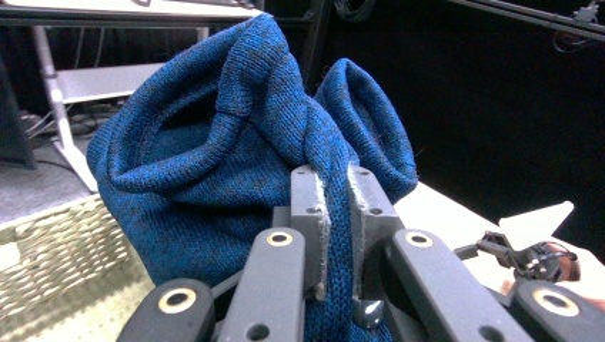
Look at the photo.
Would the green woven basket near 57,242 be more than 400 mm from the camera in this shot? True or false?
False
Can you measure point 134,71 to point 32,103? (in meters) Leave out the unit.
0.53
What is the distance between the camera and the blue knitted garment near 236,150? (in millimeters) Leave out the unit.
121
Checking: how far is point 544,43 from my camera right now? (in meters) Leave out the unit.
1.11
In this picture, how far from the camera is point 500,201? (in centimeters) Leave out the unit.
139
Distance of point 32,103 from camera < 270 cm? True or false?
True
